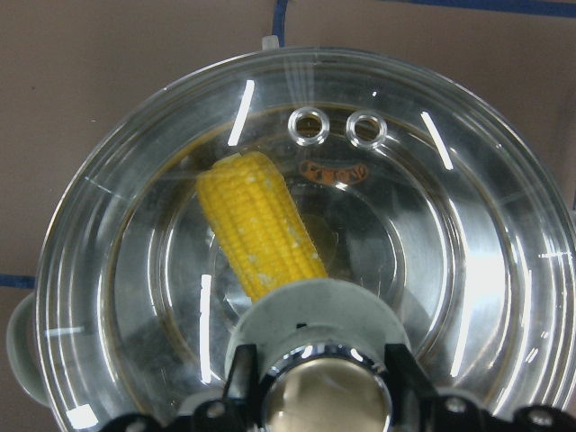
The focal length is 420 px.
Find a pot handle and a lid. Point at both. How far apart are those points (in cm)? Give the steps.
Pot handle: pixel (24, 368), depth ≈ 21.2 cm
Lid: pixel (428, 207), depth ≈ 25.3 cm
Gap across the image ≈ 23.4 cm
Depth gap = 25.3 − 21.2 = 4.1 cm
Total distance = √(gap across the image² + depth gap²) = √(23.4² + 4.1²) = 23.8 cm
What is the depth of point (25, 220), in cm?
32.8
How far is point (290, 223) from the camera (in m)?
0.23
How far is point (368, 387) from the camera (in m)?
0.13
